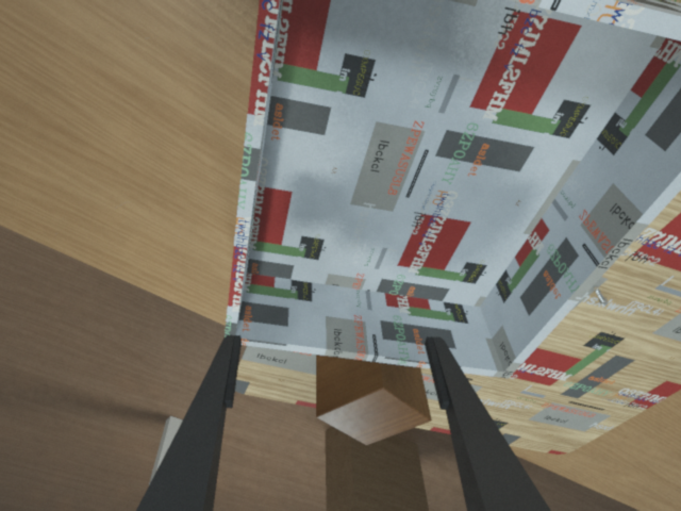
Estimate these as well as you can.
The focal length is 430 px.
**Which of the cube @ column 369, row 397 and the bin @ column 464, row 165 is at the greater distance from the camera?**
cube

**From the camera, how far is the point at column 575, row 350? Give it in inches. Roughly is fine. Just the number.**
16

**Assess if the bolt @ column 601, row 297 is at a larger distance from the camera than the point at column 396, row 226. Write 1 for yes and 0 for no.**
1

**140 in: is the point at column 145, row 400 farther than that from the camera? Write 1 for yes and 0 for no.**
0

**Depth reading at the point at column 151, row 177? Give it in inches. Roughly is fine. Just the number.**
10

